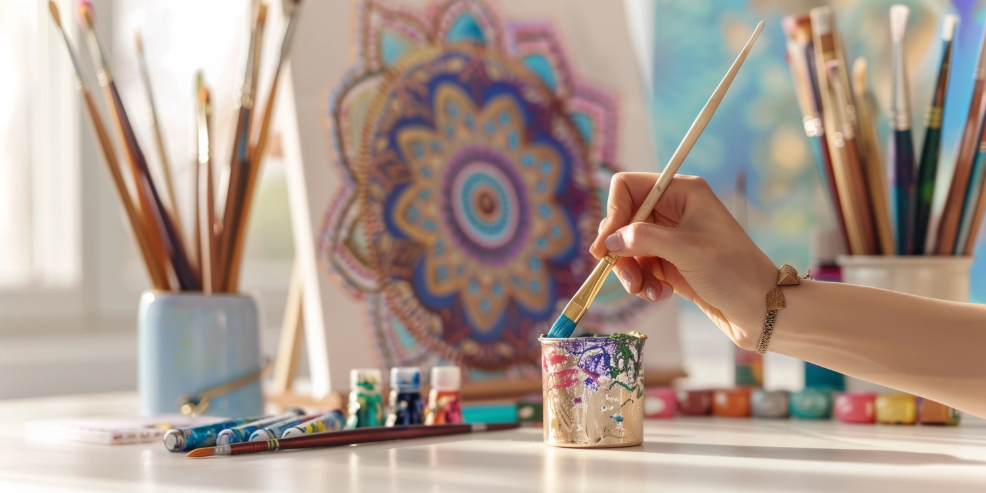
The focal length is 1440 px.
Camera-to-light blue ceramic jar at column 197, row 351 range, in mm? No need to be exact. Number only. 1138
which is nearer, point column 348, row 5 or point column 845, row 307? point column 845, row 307
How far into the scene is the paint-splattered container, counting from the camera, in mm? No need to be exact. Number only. 951
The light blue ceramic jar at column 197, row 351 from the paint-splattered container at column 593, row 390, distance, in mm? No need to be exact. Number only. 354
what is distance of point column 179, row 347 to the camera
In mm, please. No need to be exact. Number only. 1135
